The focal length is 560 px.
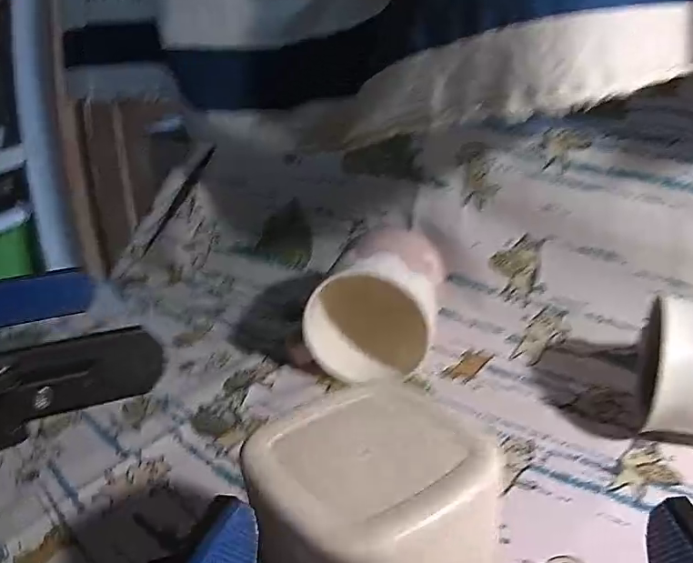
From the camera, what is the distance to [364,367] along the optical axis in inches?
14.78

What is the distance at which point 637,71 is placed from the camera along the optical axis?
25.8 centimetres

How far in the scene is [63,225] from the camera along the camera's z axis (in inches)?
54.05

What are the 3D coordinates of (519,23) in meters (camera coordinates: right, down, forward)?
(0.084, -0.138, 0.260)

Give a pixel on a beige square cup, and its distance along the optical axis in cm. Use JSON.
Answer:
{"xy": [375, 546], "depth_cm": 11.9}

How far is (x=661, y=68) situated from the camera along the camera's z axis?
0.858ft

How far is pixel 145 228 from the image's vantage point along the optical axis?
625mm

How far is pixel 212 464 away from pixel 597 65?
303 millimetres

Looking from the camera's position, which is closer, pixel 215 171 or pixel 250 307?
pixel 250 307

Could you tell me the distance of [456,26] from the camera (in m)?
0.285

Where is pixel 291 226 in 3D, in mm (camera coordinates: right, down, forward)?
(-55, -55, 552)

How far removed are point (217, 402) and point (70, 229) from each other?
1254 mm

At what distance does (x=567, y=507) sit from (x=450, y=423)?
133 mm

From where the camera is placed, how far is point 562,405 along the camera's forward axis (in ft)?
1.049

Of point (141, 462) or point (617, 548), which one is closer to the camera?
point (617, 548)

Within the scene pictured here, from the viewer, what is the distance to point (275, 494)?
138 millimetres

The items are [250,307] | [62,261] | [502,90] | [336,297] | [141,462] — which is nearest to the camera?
[502,90]

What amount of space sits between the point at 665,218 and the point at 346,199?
0.277 metres
